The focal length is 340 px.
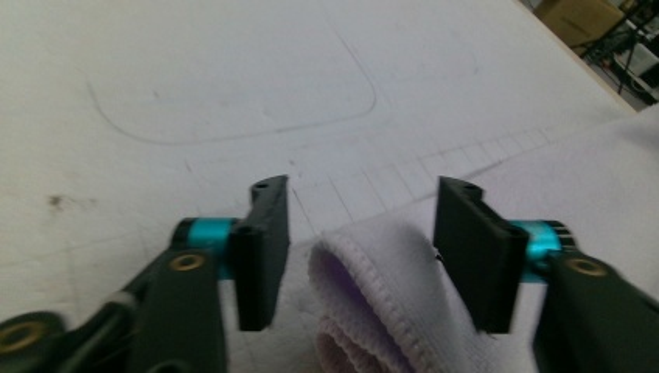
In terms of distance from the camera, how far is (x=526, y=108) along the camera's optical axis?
10.77 inches

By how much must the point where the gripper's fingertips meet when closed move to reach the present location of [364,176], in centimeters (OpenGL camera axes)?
(0.7, 1.2, -5.1)

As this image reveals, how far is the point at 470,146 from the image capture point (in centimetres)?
21.2

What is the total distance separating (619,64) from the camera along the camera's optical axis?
249.0cm

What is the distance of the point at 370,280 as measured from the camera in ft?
0.28

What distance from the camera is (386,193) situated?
16.4cm

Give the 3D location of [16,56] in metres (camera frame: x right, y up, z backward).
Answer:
(-0.121, 0.050, -0.130)

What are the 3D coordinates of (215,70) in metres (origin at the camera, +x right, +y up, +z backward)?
(-0.056, 0.057, -0.166)

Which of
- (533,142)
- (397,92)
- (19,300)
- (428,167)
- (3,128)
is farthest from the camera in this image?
(533,142)

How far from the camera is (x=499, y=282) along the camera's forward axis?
7.0 cm

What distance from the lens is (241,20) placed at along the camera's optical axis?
0.20 m

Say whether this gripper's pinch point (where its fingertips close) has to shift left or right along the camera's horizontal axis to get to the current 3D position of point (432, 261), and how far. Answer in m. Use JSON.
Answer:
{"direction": "right", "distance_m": 0.021}

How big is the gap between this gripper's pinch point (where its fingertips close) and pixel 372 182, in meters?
0.05

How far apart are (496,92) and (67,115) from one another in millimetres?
277

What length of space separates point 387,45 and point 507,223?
201 mm

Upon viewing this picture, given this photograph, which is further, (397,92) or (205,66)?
(397,92)

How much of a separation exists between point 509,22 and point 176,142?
1.295 ft

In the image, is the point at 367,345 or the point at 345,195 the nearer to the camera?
the point at 367,345

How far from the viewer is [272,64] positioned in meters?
0.18

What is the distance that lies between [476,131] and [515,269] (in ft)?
0.57

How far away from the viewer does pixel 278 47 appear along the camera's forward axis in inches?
7.68

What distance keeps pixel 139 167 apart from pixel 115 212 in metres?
0.02

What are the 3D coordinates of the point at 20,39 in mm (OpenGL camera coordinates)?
(-124, 59, -135)

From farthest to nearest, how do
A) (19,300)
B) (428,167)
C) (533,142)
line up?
(533,142) > (428,167) > (19,300)

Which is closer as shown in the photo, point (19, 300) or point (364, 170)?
point (19, 300)

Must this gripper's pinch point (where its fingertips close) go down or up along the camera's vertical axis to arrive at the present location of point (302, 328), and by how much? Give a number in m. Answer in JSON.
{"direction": "down", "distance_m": 0.041}

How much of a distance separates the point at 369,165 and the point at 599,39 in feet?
9.50
